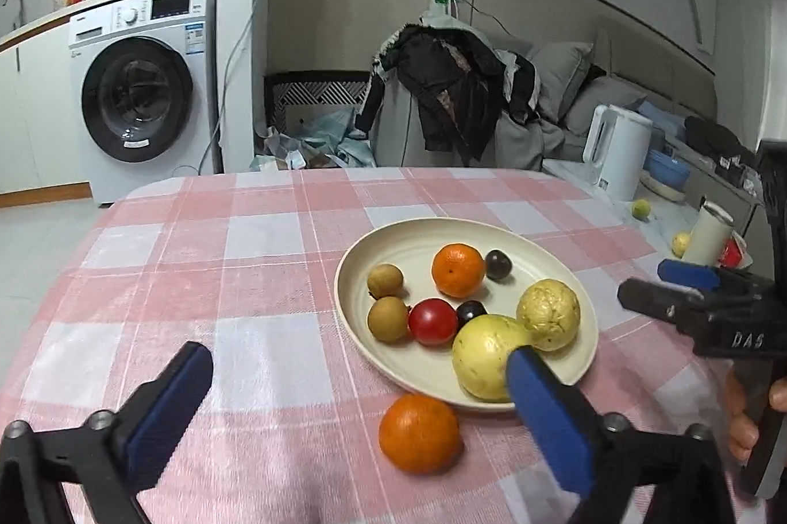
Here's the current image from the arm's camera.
Query: If the washing machine seen at (143, 55) slid sideways at a constant speed, which way, right or left, would get it out of the photo sooner?
Result: left
Query: Which direction, right or left, in the image should the white kettle be carried to place it onto the red tomato seen at (433, 319)?
Result: left
Query: If you rescaled a life-size picture of the red tomato seen at (433, 319) to the real size of the white kettle, would it get bigger?
Result: yes
Query: Counting sideways only, which of the red tomato seen at (433, 319) or the white kettle sits farther from the right side of the frame?
Result: the red tomato
Query: Would a computed width ratio of the large orange seen at (417, 434) over the white kettle below one be a mistake?
Result: no
Query: Turn the image a quarter turn counterclockwise. Which of the red tomato seen at (433, 319) or the white kettle would then be further right?
Result: the red tomato
